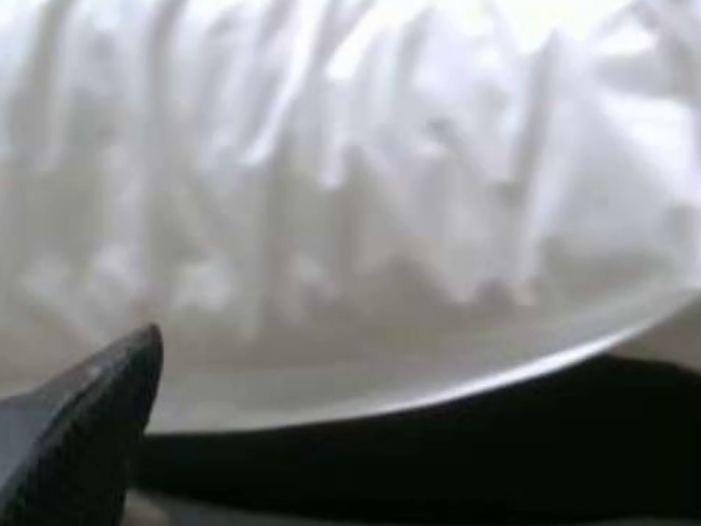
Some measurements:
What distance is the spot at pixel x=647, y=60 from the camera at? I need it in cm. The spot at pixel x=647, y=60 sits about 44.5 cm away.
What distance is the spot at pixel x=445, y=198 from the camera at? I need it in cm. The spot at pixel x=445, y=198 sits about 45.6 cm away.
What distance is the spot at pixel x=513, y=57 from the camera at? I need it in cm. The spot at pixel x=513, y=57 sits about 45.3 cm away.
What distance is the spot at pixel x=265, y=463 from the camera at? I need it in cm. The spot at pixel x=265, y=463 sits about 59.1 cm away.
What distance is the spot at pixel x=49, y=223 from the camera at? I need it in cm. The spot at pixel x=49, y=223 sits about 52.7 cm away.
